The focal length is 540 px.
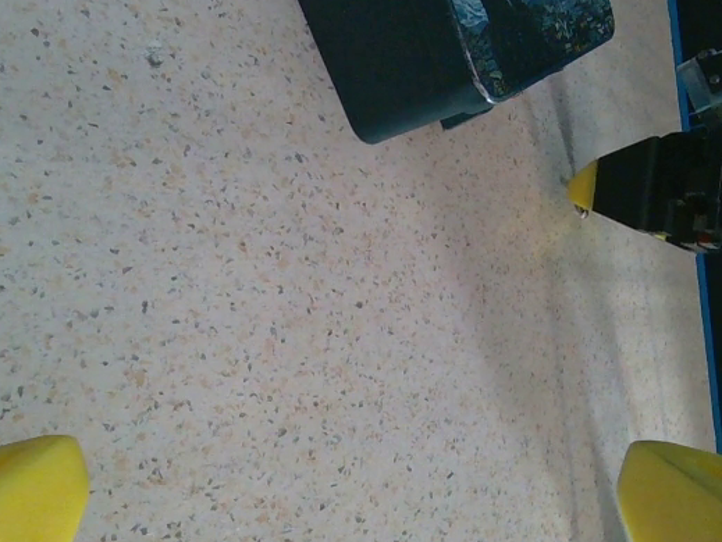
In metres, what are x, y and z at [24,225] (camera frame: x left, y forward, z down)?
(0.105, 0.165, -0.014)

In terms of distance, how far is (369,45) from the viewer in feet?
0.784

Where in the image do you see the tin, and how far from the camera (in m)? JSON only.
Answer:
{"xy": [456, 18], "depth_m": 0.210}

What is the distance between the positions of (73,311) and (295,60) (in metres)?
0.149

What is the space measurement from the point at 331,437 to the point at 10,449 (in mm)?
170

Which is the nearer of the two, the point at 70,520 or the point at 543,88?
the point at 70,520

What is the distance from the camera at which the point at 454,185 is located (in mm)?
323

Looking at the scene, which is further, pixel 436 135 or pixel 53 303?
pixel 436 135

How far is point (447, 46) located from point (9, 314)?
7.22 inches

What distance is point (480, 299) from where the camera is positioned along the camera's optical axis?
0.330 m

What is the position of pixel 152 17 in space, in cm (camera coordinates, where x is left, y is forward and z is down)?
(8.0, 20.2, -9.7)

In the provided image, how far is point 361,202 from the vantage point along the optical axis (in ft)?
0.879

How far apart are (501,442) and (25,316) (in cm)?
26.7

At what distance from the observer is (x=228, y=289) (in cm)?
21.2

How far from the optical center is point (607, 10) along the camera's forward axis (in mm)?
318

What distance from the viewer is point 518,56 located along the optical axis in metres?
0.239

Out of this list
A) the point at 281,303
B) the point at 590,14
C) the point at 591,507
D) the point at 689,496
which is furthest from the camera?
the point at 591,507

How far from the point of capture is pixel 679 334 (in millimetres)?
573
